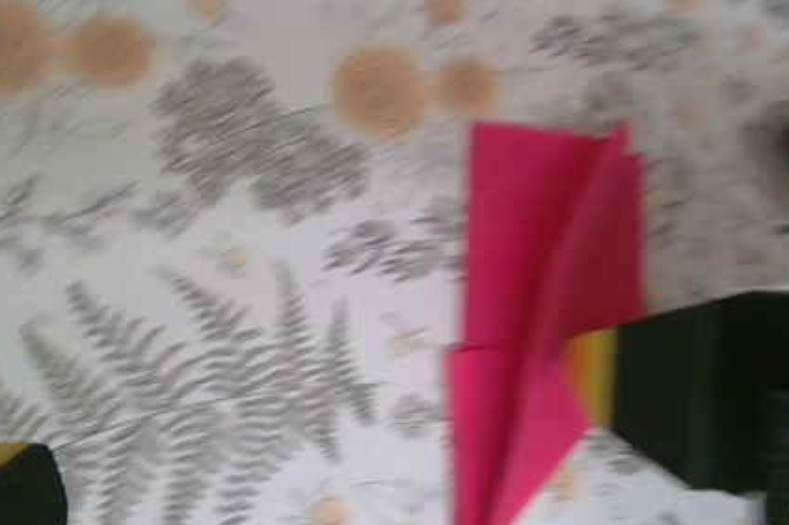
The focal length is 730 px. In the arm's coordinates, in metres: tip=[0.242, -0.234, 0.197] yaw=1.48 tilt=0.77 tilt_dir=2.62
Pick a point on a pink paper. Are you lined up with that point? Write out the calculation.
Pink paper: pixel (553, 259)
Where the gripper would land if lowered straight down: (222, 416)
Gap right in the image: about 0.135 m
Gap up in the image: about 0.060 m
Image right, in the arm's axes = (cos(yaw), sin(yaw)) = (cos(1.48), sin(1.48)) = (0.091, 0.996)
Image up, in the arm's axes = (-sin(yaw), cos(yaw)) = (-0.996, 0.091)
Move = gap right * image right + gap up * image up = 0.135 * (0.091, 0.996) + 0.060 * (-0.996, 0.091) = (-0.047, 0.140) m
New position = tip + move = (0.242, -0.234) + (-0.047, 0.140) = (0.195, -0.094) m
Distance to move = sqrt((-0.047)^2 + 0.140^2) = 0.148 m
Lined up (within 0.02 m)? 0.148 >= 0.02, so no
